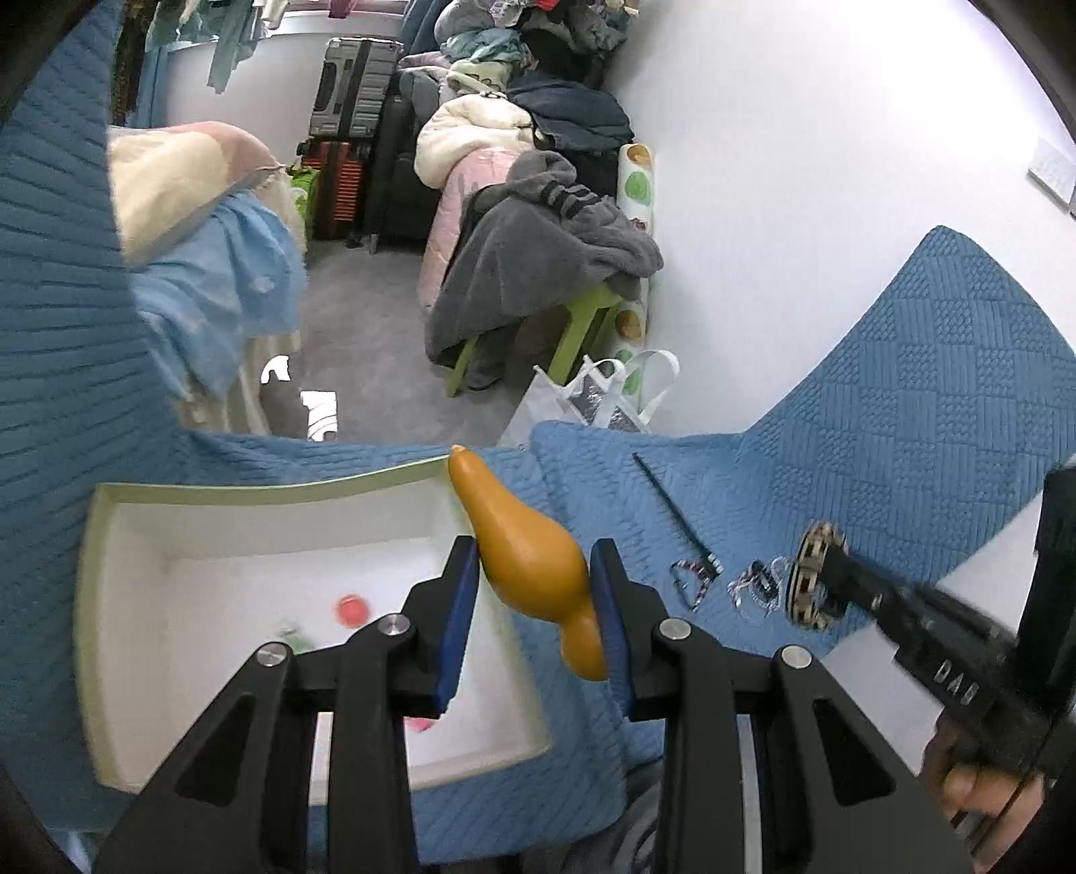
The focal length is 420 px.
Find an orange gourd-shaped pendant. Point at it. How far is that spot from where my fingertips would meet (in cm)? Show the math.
Where the fingertips would meet: pixel (532, 551), depth ≈ 13.1 cm
Orange gourd-shaped pendant: pixel (532, 559), depth ≈ 10.7 cm
Ahead = object depth - fingertip depth = 10.7 - 13.1 = -2.4 cm
Right of the fingertips ≈ 0.0 cm
Down from the fingertips ≈ -0.4 cm
Straight-line distance = √(ahead² + right² + down²) = √((-2.4)² + 0.0² + (-0.4)²) = 2.4 cm
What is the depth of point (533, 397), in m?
0.75
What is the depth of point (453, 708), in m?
0.24
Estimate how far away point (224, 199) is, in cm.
31.3
